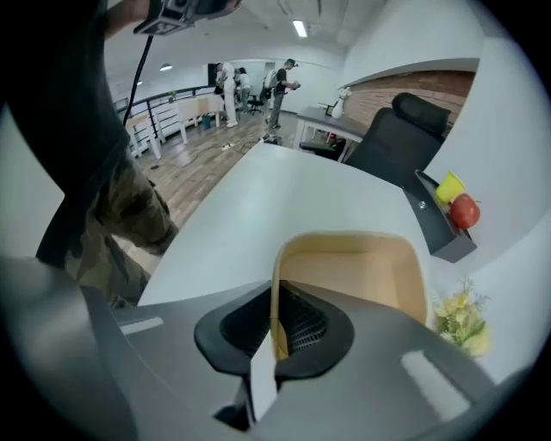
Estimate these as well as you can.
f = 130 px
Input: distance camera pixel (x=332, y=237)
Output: 0.130 m or so.
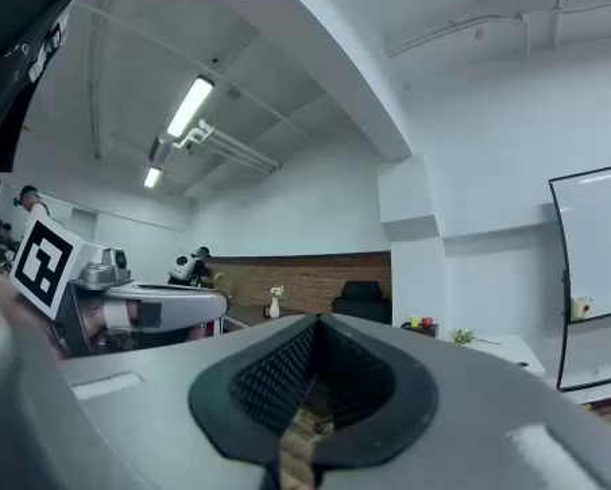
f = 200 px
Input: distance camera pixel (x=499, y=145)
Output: 1.012 m or so.
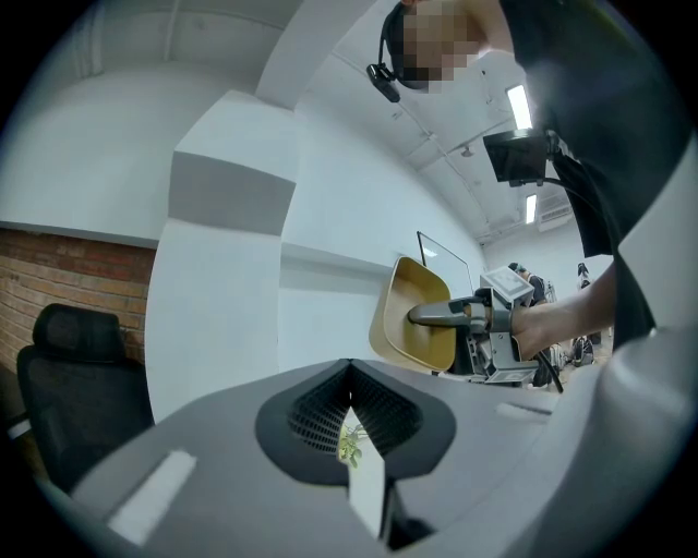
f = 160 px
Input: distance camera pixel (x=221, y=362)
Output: 0.365 m or so.
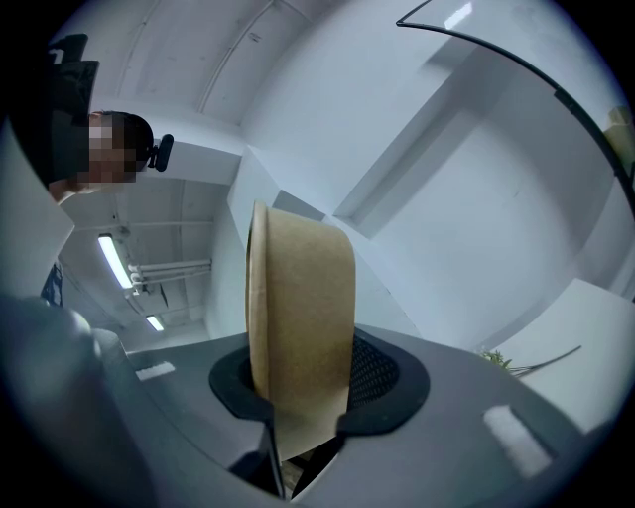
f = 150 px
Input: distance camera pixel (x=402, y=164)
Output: 0.493 m or so.
